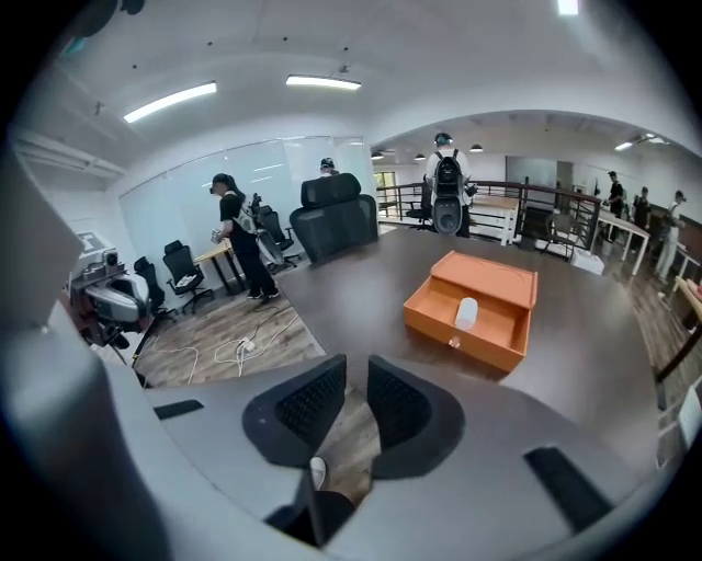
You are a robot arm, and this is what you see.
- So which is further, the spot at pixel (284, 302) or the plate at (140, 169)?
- Plate not visible.
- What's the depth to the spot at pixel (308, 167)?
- 3.12 meters.
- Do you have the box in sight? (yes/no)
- Yes.
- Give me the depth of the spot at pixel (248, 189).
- 2.59 meters.
